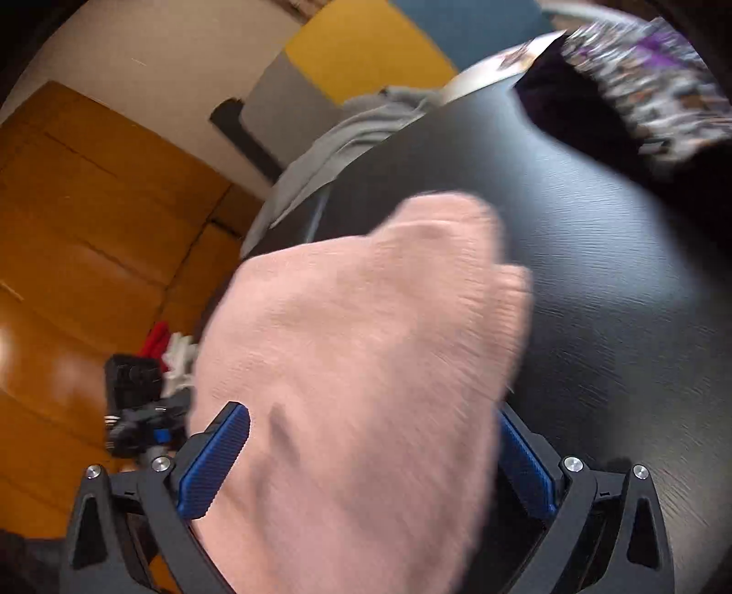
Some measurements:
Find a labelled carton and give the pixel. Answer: There isn't a labelled carton in this view.
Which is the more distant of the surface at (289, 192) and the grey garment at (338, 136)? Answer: The surface at (289, 192), it's more distant.
